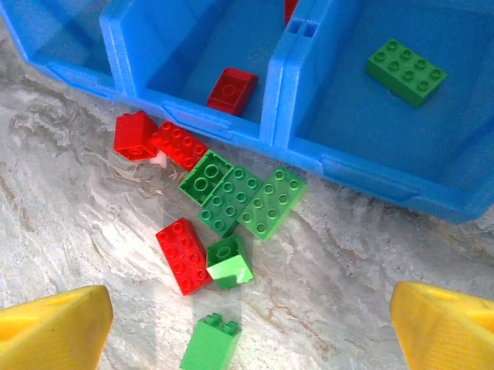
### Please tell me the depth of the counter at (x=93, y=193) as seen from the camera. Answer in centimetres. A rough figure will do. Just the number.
33

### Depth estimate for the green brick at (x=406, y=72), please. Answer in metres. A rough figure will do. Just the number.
0.27

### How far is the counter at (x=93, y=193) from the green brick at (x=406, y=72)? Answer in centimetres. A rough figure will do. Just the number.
34

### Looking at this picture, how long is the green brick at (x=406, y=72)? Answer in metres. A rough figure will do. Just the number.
0.06

